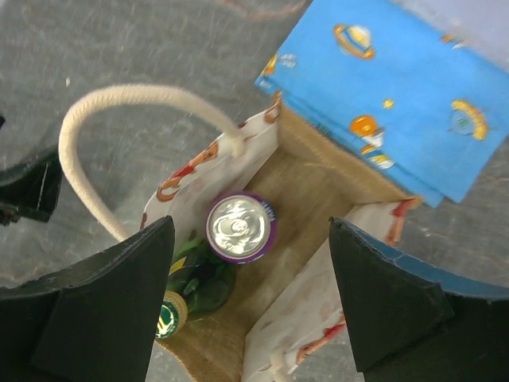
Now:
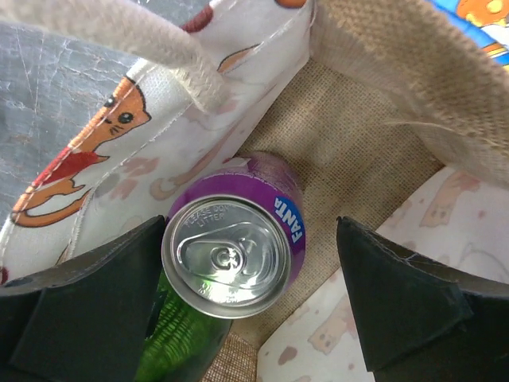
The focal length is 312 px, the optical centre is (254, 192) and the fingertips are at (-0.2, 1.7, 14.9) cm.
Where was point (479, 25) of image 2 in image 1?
[360, 136]
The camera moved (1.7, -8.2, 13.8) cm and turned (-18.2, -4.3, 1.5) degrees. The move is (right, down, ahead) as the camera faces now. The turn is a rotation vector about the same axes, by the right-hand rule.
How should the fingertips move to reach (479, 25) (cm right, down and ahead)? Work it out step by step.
In image 1: (360, 136)
Lens distortion: small
Without the rotation = (360, 136) rotated by (18.2, 4.3, -1.5) degrees = (399, 16)
Disparity in x = 399 − 479 = -80 px
Pixels from centre = 399 − 254 = 145 px
Depth = (focal length × move right − pixels from centre × move ahead) / disparity = (312 × 1.7 − 145 × 13.8) / (-80) = (530.4 − 2001) / (-80) = -1470.6 / (-80) = 18.4 cm
Right of the camera = (x − centre x) × depth / focal length = (479 − 254) × 18.4 / 312 = 13.3 cm
Down from the camera = (y − centre y) × depth / focal length = (25 − 192) × 18.4 / 312 = -9.8 cm
Offset = (right, down, depth) − fingertips = (13.3, -9.8, 18.4) − (-0.2, 1.7, 14.9) = (13.5, -11.5, 3.5) cm
If I closed now, would that point be between the fingertips? no
